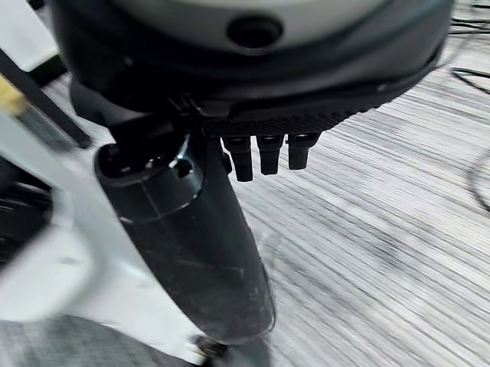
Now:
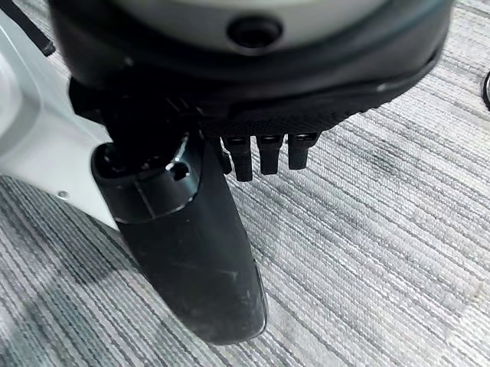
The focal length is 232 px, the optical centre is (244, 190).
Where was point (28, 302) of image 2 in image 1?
out of view
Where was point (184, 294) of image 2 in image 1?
on the gripper
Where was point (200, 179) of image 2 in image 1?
on the gripper
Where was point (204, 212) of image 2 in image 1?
on the gripper
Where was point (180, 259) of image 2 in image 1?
on the gripper
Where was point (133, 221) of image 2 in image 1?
on the gripper
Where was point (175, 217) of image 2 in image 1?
on the gripper
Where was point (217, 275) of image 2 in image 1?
on the gripper
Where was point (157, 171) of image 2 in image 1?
on the gripper
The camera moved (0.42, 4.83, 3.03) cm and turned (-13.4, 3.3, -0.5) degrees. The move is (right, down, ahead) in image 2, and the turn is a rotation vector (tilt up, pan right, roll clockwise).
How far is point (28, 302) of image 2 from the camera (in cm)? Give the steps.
Same point in image 1: out of view, so can't triangulate
Depth ~ 21.5 cm
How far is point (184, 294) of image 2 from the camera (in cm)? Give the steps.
Same point in image 1: it moves with the camera, so can't triangulate
Depth ~ 7.9 cm
